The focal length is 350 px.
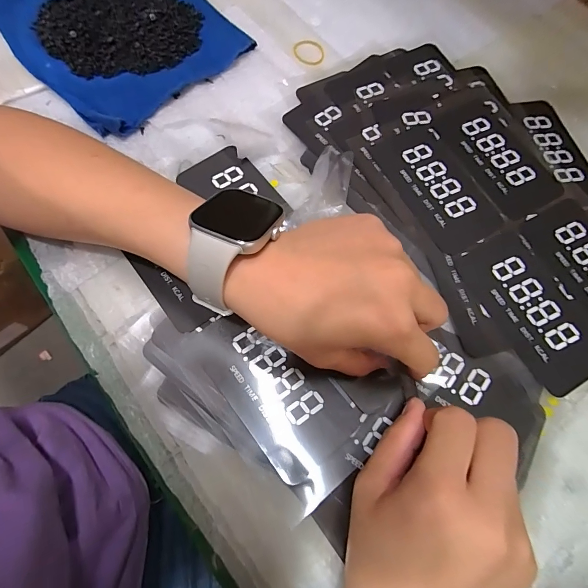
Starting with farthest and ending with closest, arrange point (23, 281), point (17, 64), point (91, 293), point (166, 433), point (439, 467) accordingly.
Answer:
point (23, 281)
point (17, 64)
point (91, 293)
point (166, 433)
point (439, 467)

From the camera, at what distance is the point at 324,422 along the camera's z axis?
0.220 meters

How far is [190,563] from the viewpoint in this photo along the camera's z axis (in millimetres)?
370

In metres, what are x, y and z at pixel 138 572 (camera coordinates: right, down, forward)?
(-0.145, 0.259, 0.324)

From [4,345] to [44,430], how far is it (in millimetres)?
859

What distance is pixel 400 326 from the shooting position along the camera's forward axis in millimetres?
159

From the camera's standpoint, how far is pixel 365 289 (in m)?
0.164

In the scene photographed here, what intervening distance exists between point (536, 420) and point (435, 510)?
12.6 cm

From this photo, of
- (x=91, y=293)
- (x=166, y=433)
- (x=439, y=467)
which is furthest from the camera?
(x=91, y=293)

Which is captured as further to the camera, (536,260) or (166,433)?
(536,260)

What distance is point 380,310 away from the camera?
161 mm

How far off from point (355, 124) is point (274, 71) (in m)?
0.092

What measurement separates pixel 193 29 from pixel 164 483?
37.4 cm

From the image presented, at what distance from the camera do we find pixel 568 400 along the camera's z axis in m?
0.233

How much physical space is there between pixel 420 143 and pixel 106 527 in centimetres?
42.9

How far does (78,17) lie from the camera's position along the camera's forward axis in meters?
0.297

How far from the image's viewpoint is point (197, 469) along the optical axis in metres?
0.216

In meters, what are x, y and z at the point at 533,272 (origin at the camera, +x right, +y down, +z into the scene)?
(0.175, -0.016, 0.258)

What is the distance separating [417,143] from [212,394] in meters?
0.255

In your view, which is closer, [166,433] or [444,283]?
[166,433]

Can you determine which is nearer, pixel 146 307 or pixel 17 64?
pixel 146 307

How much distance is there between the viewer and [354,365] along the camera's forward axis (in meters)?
0.206

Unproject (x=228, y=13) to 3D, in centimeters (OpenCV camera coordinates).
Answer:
(-6.3, -26.9, 33.0)
